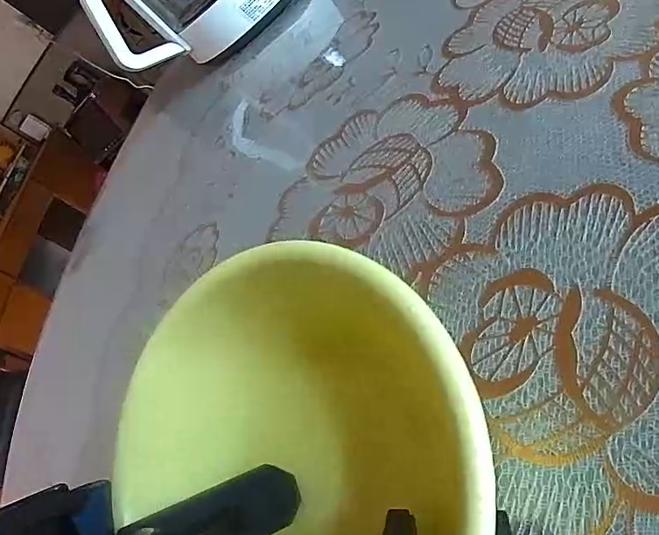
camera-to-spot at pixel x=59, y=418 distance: 0.354m
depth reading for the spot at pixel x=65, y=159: 2.726m
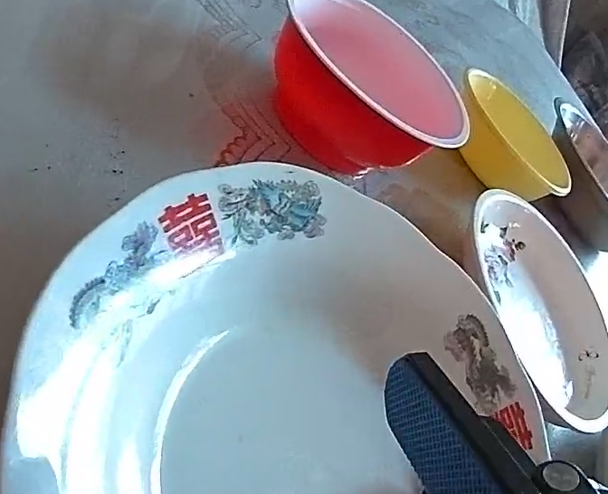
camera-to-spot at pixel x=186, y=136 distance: 0.236m
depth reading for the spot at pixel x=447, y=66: 0.509m
